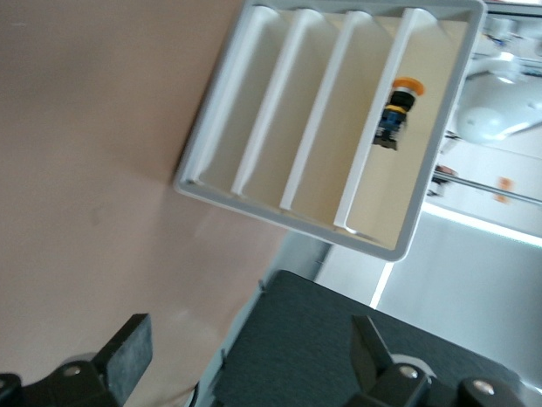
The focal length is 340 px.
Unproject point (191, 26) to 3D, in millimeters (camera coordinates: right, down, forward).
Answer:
(-93, -206, 394)

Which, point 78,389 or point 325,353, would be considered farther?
point 325,353

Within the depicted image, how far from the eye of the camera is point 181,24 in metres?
0.38

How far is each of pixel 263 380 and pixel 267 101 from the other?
0.94 m

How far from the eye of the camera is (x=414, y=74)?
0.41m

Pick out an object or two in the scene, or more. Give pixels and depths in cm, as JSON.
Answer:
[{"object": "orange cap", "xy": [396, 112], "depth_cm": 37.8}]

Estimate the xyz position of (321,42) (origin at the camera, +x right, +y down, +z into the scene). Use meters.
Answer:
(0.070, -0.224, 0.469)

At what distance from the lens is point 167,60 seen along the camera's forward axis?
380 millimetres

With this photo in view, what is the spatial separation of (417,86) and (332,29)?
0.14 meters

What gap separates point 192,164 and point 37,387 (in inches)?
13.91

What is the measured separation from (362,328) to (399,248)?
20.7cm

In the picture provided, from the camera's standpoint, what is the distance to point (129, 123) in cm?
36.3

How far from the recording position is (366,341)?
0.417ft

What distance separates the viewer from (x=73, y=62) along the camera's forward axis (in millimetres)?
293

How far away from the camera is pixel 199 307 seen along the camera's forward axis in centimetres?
62.2

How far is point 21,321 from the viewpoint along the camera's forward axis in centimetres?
32.7

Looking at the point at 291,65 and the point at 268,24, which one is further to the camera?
the point at 268,24

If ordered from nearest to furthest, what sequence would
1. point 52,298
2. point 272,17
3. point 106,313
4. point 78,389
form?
point 78,389 → point 52,298 → point 106,313 → point 272,17
